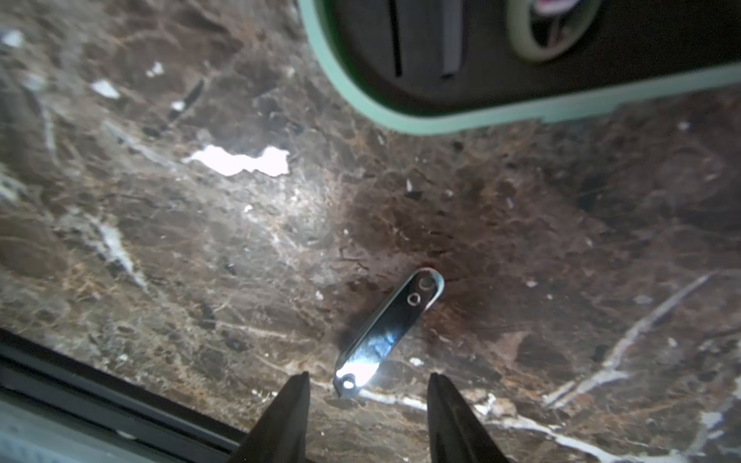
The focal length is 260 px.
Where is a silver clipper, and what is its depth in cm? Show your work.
Pixel: (391, 328)
Edges: (336, 389), (435, 269)
Span in the image = sqrt((435 - 336)**2 + (389 - 269)**2) = 156 px
True span ~ 5.9 cm
Distance from the camera = focal length * true span / span in the image = 260 * 5.9 / 156 = 9.8 cm
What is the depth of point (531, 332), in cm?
9.7
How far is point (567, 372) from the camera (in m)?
0.103
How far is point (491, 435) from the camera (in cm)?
12.4
